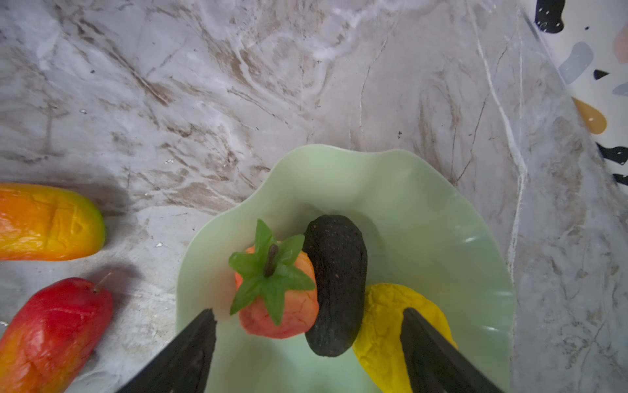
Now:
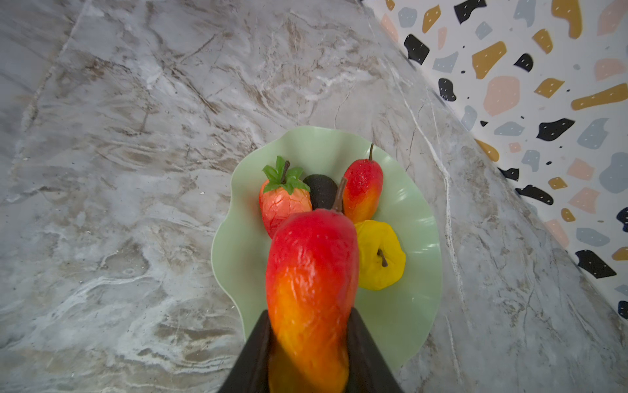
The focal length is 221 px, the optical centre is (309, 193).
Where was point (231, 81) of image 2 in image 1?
[185, 37]
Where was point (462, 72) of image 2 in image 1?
out of view
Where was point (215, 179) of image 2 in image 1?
[175, 221]
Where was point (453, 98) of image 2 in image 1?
[558, 28]
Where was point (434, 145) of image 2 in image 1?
[512, 122]
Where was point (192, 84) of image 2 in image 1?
[117, 50]
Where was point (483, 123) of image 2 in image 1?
[598, 74]
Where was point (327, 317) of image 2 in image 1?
moved
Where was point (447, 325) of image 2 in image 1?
hidden
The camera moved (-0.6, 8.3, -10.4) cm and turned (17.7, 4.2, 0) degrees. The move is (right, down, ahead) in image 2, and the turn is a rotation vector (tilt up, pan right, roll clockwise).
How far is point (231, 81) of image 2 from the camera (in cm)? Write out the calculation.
Same point in image 1: (185, 37)
Lens distortion: small, but non-square pixels can throw off triangulation
Depth by eye ~ 29.6 cm
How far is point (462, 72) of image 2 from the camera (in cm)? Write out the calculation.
Same point in image 1: out of view, so can't triangulate
Depth by eye ~ 40.9 cm
